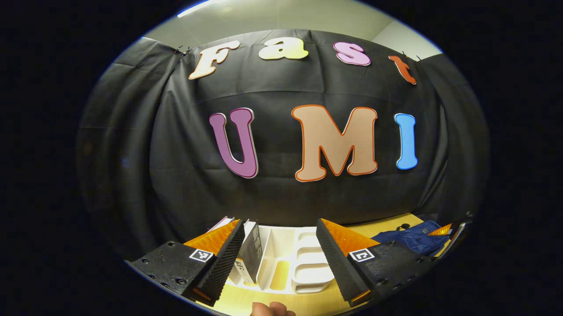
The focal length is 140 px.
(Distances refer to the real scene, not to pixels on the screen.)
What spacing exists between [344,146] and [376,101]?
0.293 m

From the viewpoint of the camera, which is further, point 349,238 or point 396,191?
point 396,191

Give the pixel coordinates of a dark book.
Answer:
(250, 256)

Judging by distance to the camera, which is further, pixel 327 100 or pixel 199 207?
pixel 199 207

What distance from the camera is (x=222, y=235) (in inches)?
4.00

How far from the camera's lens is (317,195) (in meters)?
0.571

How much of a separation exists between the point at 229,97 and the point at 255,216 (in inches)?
26.28

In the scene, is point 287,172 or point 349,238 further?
point 287,172

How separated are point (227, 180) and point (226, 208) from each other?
0.189 m

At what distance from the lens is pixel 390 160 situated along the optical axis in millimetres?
487

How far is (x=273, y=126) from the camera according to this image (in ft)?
1.788

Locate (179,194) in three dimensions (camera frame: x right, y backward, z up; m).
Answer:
(-0.548, -0.591, -0.208)

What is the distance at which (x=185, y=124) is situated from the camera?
0.612m

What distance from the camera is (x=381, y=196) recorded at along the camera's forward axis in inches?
20.77

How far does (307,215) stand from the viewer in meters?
0.606

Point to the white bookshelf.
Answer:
(303,259)

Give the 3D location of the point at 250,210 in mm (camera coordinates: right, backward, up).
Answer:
(-152, -648, -279)

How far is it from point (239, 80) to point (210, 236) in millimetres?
693

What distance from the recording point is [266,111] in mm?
541
